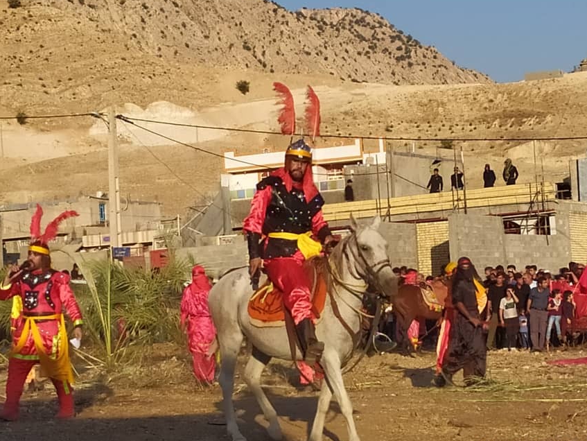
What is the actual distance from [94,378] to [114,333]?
1588 mm

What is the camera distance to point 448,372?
48.3 ft

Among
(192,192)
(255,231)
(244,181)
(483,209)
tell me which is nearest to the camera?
(255,231)

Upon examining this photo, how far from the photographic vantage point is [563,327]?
2035cm

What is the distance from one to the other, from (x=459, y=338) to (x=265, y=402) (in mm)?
5036

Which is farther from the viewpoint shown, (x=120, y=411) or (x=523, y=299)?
(x=523, y=299)

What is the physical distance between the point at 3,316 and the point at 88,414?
7.37 meters

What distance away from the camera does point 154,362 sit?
16.9 meters

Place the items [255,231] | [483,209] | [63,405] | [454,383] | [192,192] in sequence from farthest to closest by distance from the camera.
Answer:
[192,192], [483,209], [454,383], [63,405], [255,231]

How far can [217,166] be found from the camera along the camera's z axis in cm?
7915

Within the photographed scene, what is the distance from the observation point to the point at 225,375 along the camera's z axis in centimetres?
1074

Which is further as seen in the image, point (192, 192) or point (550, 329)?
point (192, 192)

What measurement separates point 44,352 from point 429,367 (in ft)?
26.8

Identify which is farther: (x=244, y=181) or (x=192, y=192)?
(x=192, y=192)

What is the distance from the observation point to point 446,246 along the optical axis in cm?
3020

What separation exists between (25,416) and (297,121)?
4.69 m

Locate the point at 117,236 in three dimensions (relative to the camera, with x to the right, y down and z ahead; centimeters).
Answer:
(-465, 41, 2861)

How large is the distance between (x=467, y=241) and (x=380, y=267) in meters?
18.9

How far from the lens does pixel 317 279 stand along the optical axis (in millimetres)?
9657

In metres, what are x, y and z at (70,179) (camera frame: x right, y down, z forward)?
(-15.81, -2.87, 76.78)

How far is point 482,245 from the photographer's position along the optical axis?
27.9 meters

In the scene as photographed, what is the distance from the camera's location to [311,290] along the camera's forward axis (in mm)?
9595

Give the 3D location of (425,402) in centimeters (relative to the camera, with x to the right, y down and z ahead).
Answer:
(156, 214, 1272)
